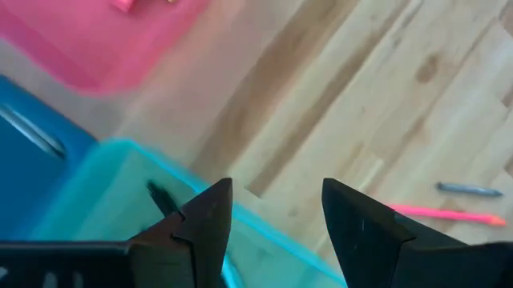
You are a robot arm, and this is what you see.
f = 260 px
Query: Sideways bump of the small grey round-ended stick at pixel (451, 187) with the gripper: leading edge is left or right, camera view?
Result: right
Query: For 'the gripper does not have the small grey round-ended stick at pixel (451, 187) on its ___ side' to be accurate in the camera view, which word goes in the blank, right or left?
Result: left
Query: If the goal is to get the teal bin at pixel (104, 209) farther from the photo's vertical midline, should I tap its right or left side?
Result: right
